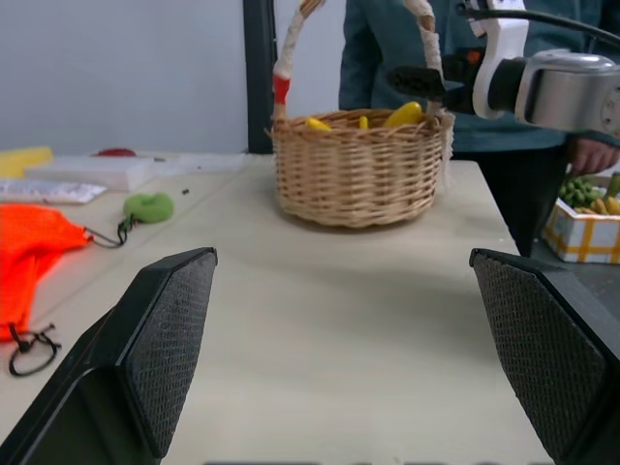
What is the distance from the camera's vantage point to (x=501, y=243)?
0.389 meters

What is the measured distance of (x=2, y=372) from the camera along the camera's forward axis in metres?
0.247

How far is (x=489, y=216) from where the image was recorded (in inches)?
17.79

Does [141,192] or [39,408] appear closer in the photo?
[39,408]

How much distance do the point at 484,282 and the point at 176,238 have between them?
1.231 feet

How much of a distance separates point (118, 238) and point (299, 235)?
0.664 ft

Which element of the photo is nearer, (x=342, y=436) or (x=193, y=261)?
(x=193, y=261)

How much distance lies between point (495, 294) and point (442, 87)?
0.328 meters

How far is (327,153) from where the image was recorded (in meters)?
0.394

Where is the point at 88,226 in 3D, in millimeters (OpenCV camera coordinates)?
(-266, -10, 456)

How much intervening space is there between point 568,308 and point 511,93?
30.5cm

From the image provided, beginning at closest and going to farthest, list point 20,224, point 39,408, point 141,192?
point 39,408 → point 20,224 → point 141,192

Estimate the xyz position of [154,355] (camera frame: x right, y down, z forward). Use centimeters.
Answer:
(-2.7, 2.1, 6.6)

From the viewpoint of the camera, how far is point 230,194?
21.63 inches

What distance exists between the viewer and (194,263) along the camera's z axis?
8.6 cm

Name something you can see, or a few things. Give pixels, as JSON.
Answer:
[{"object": "teal jacket", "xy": [542, 40]}]

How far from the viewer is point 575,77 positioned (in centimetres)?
27.2

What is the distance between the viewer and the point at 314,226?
435mm
